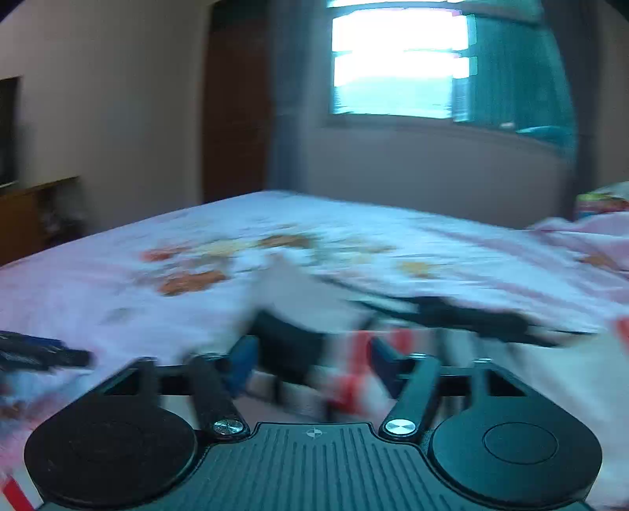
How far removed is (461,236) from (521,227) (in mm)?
1048

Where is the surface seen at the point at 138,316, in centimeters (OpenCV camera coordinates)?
(-20.9, 5.1, 30.2)

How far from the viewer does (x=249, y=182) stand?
2064 mm

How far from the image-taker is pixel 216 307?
0.329 m

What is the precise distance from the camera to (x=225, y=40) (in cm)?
177.7

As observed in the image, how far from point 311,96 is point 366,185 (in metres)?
0.723

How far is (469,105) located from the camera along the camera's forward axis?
1387 millimetres

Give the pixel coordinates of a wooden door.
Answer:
(236,106)

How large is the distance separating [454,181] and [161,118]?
2.212m

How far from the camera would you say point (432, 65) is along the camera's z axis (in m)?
1.397

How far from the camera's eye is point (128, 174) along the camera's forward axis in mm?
1849

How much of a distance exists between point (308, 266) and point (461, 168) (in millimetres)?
1400

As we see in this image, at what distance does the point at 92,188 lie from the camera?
1.642 meters

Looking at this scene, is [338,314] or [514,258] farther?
[514,258]

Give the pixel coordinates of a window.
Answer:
(397, 63)

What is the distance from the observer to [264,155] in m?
1.935

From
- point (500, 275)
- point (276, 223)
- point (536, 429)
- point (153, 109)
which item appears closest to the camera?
point (536, 429)

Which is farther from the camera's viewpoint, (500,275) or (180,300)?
(500,275)

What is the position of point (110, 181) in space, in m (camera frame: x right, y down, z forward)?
(-1.534, -0.695, 1.743)
